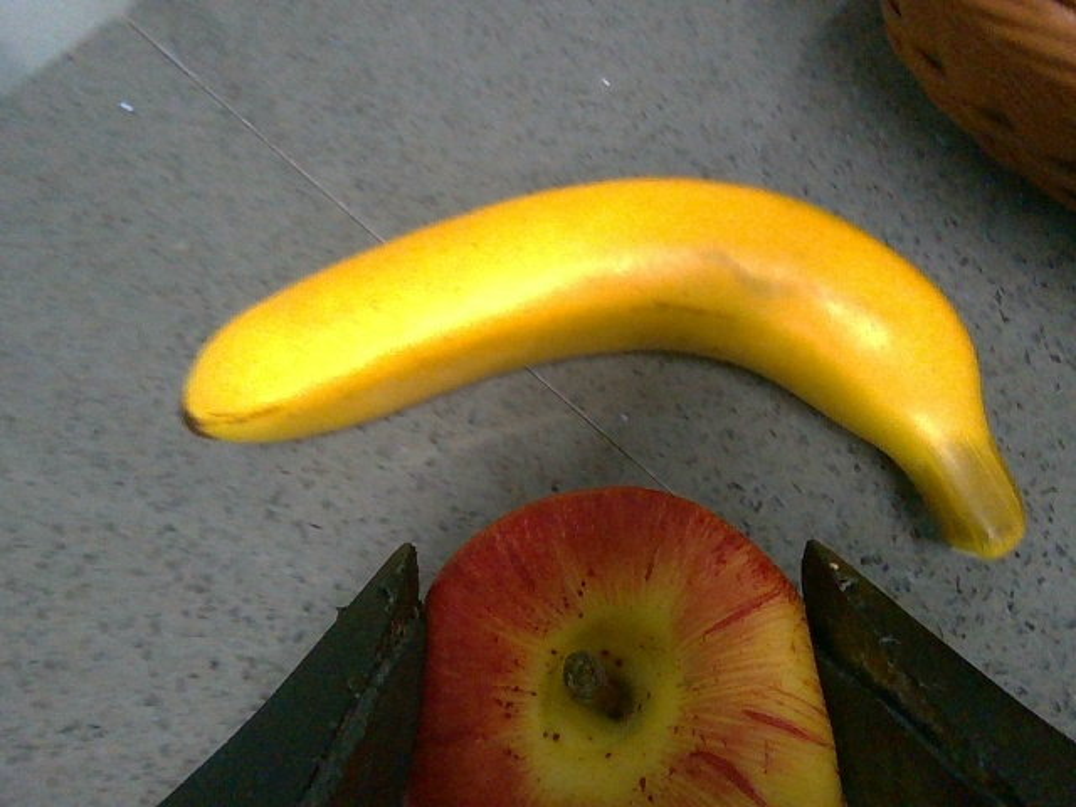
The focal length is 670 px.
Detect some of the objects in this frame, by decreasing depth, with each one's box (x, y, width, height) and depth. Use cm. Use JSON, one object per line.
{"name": "brown wicker basket", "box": [883, 0, 193, 208], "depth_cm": 14.1}
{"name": "yellow banana", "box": [183, 178, 841, 378], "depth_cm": 14.0}

